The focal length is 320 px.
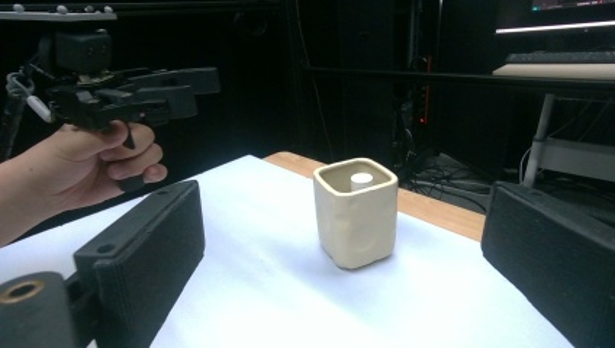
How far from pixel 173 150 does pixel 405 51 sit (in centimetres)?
151.2

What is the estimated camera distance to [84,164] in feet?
1.04

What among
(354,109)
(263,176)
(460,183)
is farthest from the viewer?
(460,183)

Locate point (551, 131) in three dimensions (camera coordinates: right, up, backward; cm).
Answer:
(123.8, 21.5, -158.4)

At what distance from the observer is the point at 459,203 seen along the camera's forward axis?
1694 mm

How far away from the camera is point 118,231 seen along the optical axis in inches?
2.64

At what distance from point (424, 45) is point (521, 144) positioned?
0.82 m

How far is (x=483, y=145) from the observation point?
1.72m

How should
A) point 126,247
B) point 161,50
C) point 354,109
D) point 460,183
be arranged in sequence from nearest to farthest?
point 126,247
point 161,50
point 354,109
point 460,183

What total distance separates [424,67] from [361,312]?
2.00 metres

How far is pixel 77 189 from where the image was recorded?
336 mm

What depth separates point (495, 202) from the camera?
85mm

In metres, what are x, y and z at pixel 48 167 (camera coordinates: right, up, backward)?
(-0.251, 0.006, -0.303)

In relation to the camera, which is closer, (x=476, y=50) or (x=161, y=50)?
(x=161, y=50)

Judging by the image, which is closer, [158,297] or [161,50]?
[158,297]

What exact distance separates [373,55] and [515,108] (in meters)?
0.72

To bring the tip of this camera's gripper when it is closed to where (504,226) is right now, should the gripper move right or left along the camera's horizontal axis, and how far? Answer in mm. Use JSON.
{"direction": "right", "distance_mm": 43}

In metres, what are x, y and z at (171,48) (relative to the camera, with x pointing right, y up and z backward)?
(-0.463, 0.428, -1.072)

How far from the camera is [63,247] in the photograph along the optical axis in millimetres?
462

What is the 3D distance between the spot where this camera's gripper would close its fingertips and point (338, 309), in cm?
25.5

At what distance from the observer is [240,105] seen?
1.28m

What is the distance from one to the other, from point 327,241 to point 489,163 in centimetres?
164.5

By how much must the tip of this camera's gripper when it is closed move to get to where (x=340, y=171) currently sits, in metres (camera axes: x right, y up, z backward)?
(0.032, 0.009, -0.288)

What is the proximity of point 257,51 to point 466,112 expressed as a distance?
1252 mm

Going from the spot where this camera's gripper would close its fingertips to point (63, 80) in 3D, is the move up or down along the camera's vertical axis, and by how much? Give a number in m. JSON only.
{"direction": "up", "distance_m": 0.086}

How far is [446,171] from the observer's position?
81.02 inches

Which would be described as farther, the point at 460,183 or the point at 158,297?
the point at 460,183
